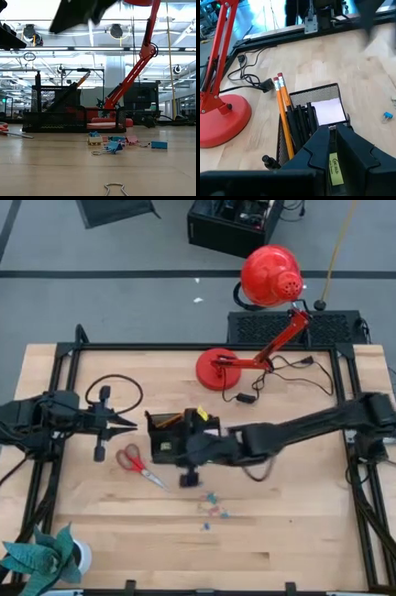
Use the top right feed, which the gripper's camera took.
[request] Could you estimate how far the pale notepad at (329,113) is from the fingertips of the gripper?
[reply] About 24.2 centimeters.
